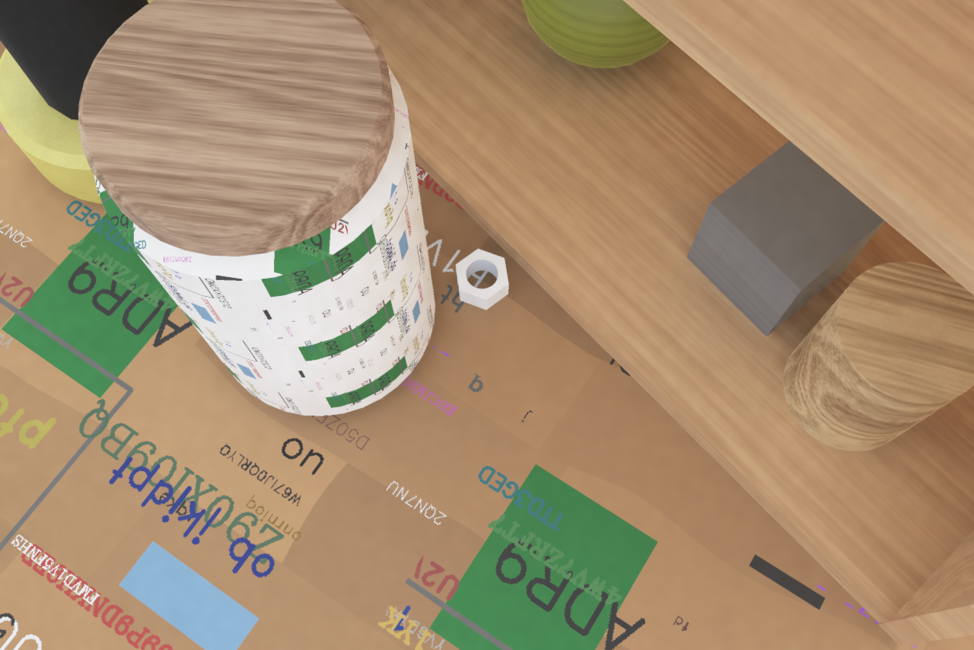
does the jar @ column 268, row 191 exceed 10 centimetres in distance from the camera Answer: yes
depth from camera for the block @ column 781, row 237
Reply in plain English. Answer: Depth: 32.4 centimetres.
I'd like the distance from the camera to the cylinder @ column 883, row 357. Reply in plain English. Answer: 29.0 centimetres.
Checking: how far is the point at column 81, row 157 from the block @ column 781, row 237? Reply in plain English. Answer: approx 26.0 centimetres
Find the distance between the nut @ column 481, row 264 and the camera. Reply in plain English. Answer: Close to 37.2 centimetres.
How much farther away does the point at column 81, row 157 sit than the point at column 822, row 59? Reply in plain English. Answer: My estimate is 16.9 centimetres.
